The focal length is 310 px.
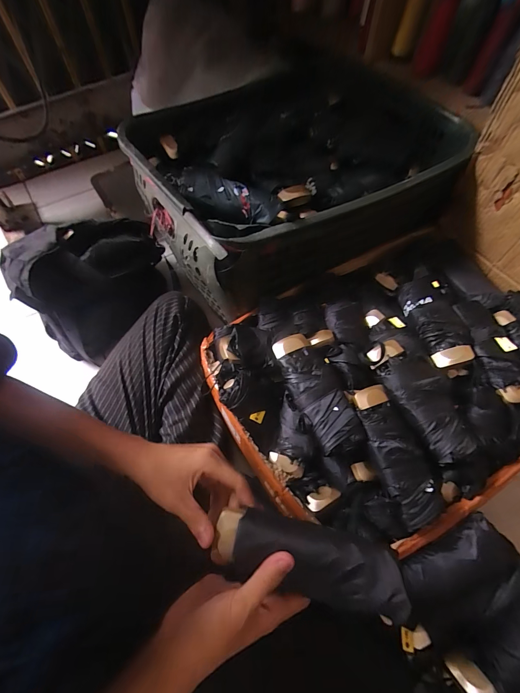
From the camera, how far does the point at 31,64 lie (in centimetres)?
75.2

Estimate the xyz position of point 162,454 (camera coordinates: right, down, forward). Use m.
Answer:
(-0.102, 0.113, 0.331)

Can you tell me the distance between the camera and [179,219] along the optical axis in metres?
0.466

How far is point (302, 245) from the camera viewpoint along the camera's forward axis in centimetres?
49.6

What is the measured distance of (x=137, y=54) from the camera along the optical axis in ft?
2.423

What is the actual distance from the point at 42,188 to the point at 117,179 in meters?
0.362

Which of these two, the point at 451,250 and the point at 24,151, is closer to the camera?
the point at 451,250

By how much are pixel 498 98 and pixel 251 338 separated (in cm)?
49.9

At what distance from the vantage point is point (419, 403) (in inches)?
16.03

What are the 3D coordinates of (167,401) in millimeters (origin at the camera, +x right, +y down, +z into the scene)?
(-155, 93, 529)

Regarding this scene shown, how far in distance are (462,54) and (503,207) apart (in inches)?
12.66

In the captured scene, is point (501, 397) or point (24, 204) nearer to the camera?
point (501, 397)

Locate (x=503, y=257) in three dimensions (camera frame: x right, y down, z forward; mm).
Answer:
(439, -161, 567)

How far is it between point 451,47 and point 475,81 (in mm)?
104

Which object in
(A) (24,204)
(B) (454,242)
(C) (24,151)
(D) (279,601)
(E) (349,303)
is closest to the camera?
(D) (279,601)

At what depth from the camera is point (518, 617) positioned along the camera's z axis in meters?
0.354

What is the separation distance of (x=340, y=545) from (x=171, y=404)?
0.337 meters

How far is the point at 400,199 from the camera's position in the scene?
20.41 inches

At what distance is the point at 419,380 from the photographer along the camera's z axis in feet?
1.384

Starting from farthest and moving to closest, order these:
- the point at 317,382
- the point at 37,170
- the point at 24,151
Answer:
the point at 37,170 > the point at 24,151 > the point at 317,382

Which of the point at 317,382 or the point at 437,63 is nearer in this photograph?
the point at 317,382

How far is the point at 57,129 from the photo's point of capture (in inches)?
30.62

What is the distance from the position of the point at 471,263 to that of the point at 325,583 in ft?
2.033
